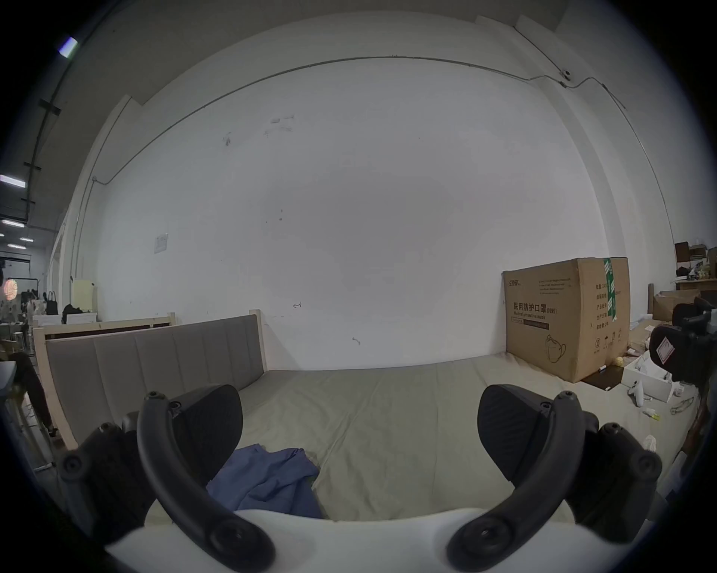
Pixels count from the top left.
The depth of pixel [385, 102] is 119.5 cm.
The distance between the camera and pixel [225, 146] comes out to 131.7 cm.
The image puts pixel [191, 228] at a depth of 130.6 cm.
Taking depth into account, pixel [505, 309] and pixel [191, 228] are 231.9 cm apart.
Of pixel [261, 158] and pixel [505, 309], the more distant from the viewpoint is pixel [261, 158].
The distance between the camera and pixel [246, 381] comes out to 93.5 cm.
